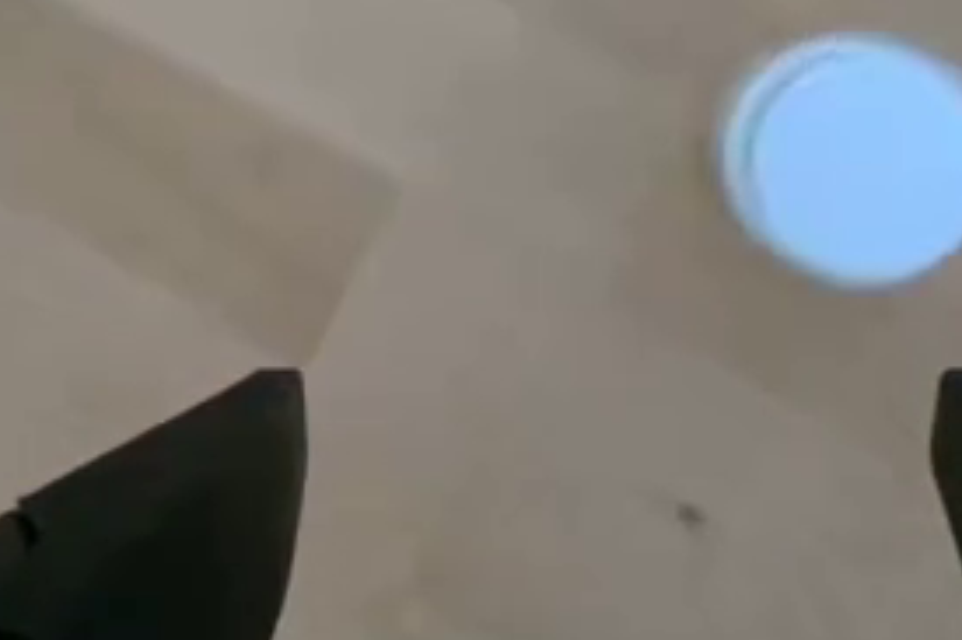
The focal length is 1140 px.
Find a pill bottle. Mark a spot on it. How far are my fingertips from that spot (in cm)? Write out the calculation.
Where the fingertips would meet: pixel (613, 411), depth ≈ 10.9 cm
Pill bottle: pixel (858, 162), depth ≈ 17.9 cm
Forward = object depth - fingertip depth = 17.9 - 10.9 = 7.0 cm
Right of the fingertips ≈ 4.5 cm
Down from the fingertips ≈ -2.7 cm
Total distance = √(forward² + right² + down²) = √(7.0² + 4.5² + (-2.7)²) = 8.7 cm
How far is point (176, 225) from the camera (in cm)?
26.6
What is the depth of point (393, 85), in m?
0.256
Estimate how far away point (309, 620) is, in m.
0.274
